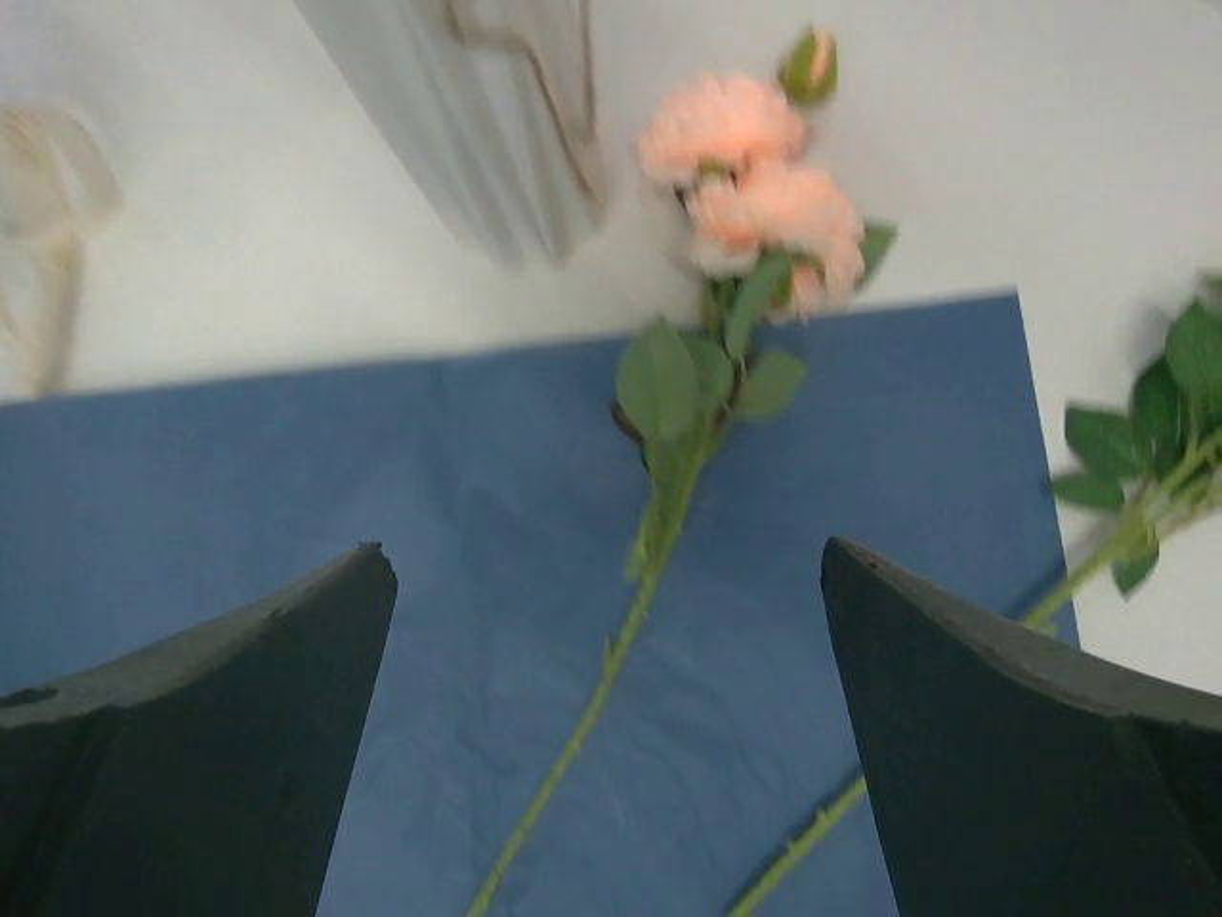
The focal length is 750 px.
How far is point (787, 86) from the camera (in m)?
0.344
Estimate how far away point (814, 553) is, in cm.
33.2
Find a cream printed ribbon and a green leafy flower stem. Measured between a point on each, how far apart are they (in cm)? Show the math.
Cream printed ribbon: at (58, 182), depth ≈ 38.1 cm
Green leafy flower stem: at (1152, 457), depth ≈ 32.1 cm
Difference in the image plane ≈ 54.1 cm
Depth difference = 38.1 − 32.1 = 6.0 cm
Total distance = √(difference in the image plane² + depth difference²) = √(54.1² + 6.0²) = 54.4 cm
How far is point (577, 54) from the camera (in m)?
0.228
